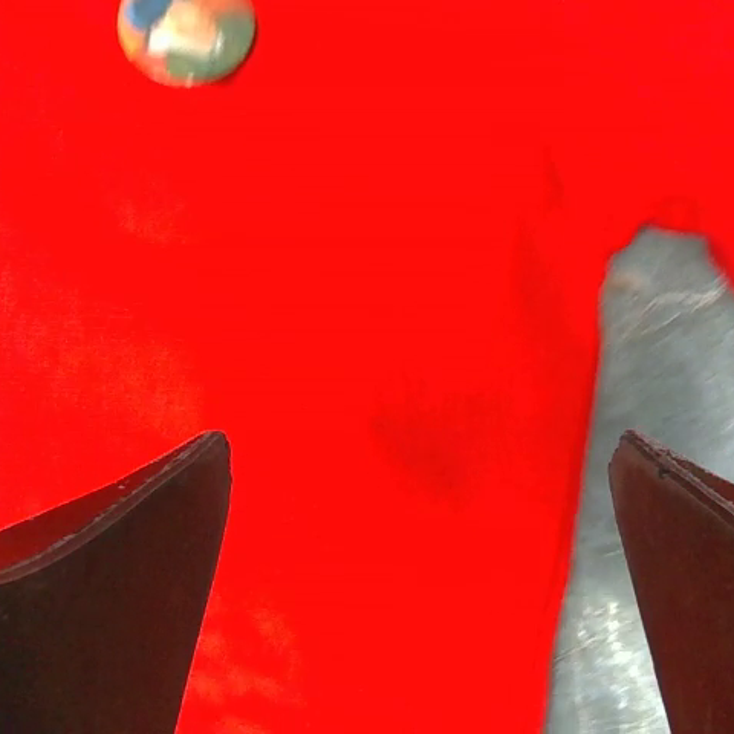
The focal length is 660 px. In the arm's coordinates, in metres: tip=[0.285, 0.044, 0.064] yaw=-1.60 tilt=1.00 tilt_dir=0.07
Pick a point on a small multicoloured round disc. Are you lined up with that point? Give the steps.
Small multicoloured round disc: at (184, 37)
Spot straight below the gripper: (450, 442)
Offset right in the image ≈ -0.085 m
Offset up in the image ≈ 0.133 m
Image right, in the arm's axes = (cos(yaw), sin(yaw)) = (cos(-1.60), sin(-1.60)) = (-0.029, -1.000)
Image up, in the arm's axes = (-sin(yaw), cos(yaw)) = (1.000, -0.029)
Move = offset right · image right + offset up · image up = -0.085 · (-0.029, -1.000) + 0.133 · (1.000, -0.029) = (0.135, 0.081) m
New position = tip + move = (0.285, 0.044) + (0.135, 0.081) = (0.420, 0.125) m
Length of the move = √(0.135² + 0.081²) = 0.157 m
Lined up (within 0.02 m)? 0.157 ≥ 0.02, so no
